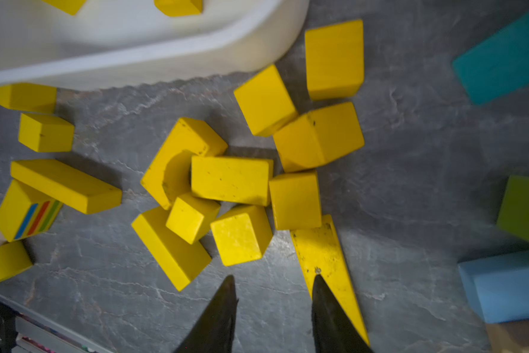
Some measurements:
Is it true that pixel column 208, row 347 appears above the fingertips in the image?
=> No.
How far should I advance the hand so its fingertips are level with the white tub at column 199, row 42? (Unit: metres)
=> 0.036 m.
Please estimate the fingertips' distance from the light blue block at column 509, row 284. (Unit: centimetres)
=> 13.5 cm.
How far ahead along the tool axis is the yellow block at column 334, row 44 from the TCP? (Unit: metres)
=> 0.061 m.
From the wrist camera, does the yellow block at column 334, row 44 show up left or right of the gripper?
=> Right.
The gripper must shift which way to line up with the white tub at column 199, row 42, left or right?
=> Left.
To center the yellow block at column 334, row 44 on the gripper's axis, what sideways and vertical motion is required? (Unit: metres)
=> Right: 0.032 m, up: 0.098 m.
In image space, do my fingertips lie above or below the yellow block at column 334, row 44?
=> Below.
